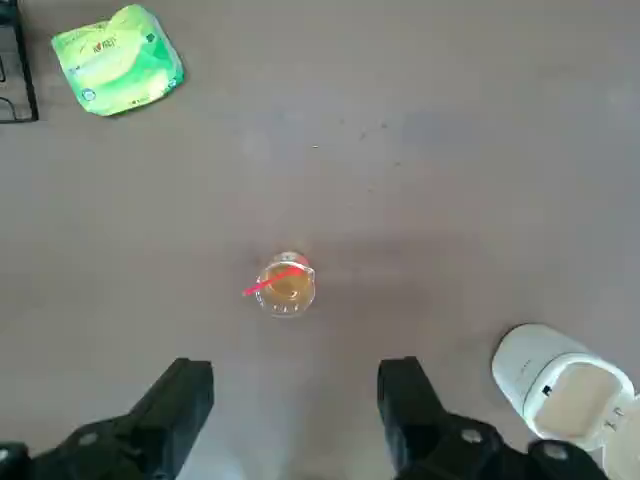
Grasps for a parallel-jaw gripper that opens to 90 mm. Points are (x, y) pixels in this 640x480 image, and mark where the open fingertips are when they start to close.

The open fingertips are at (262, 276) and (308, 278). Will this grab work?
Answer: No

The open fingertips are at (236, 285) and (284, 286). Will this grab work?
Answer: Yes

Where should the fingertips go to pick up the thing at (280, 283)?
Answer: [[258, 270], [314, 300]]

